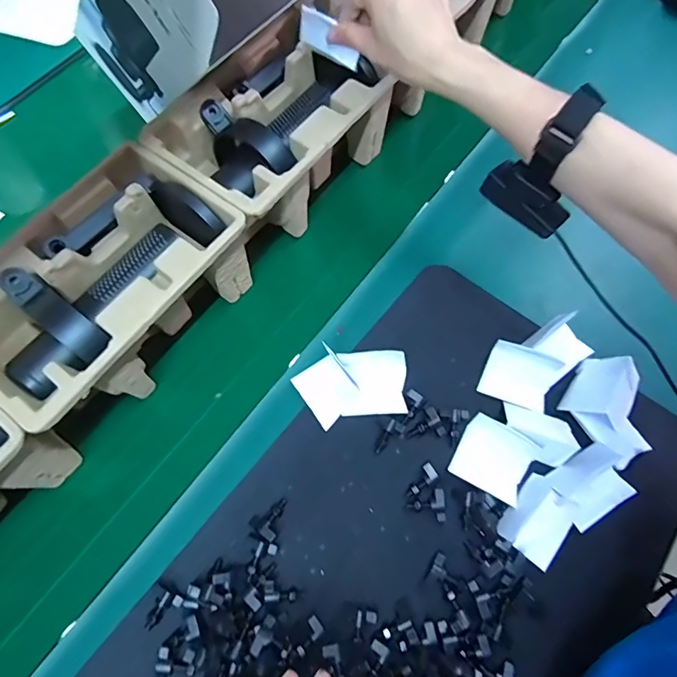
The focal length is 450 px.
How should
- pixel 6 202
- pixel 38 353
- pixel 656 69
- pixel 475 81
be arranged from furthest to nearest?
pixel 6 202 > pixel 656 69 > pixel 38 353 > pixel 475 81

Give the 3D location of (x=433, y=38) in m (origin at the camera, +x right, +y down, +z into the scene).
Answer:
(0.072, -0.226, 0.341)

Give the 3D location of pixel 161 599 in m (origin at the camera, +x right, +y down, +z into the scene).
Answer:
(-0.136, 0.201, 0.350)

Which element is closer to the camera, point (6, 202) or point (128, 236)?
point (128, 236)

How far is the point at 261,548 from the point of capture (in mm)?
360

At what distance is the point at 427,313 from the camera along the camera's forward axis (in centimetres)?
44.6

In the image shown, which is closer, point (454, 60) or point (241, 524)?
point (454, 60)

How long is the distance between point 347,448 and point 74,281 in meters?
0.27

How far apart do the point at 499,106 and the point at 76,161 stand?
90.2 centimetres

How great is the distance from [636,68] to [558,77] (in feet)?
0.30

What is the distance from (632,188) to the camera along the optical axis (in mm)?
302

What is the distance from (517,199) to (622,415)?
20.7 centimetres

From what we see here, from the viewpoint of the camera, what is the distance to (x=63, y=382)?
32.7cm

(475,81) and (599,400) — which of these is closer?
(475,81)

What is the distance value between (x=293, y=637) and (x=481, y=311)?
12.37 inches

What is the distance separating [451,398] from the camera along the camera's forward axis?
16.50 inches

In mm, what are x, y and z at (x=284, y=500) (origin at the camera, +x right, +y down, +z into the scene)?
(-45, 136, 381)

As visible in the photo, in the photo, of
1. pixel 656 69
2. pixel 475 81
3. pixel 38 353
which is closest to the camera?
pixel 475 81

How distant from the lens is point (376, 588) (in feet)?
1.17

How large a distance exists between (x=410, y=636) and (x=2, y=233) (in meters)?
1.04

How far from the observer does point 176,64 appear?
15.59 inches

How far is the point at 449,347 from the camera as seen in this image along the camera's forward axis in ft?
1.42

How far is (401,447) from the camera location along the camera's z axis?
39.5 cm
